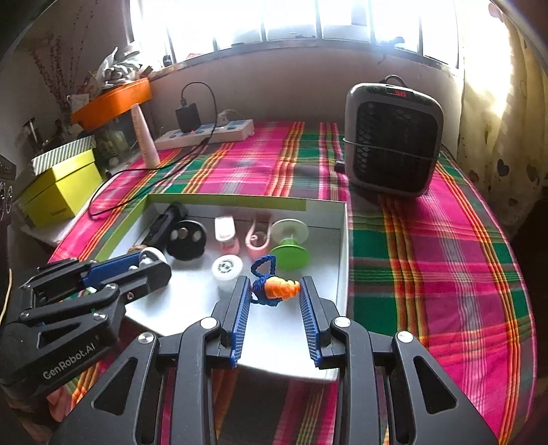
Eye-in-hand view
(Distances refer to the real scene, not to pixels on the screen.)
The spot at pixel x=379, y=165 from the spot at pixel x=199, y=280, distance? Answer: 22.4 cm
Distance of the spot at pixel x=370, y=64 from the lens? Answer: 35.4 cm
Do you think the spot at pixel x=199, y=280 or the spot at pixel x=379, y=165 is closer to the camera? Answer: the spot at pixel x=199, y=280
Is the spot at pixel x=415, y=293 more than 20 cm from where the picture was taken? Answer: no
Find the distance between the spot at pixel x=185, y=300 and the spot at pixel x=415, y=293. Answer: 20.1 cm
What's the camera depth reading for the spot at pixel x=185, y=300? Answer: 16.7 cm
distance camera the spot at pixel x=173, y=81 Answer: 46.1 cm
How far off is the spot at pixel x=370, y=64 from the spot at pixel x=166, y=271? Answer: 58.1 cm
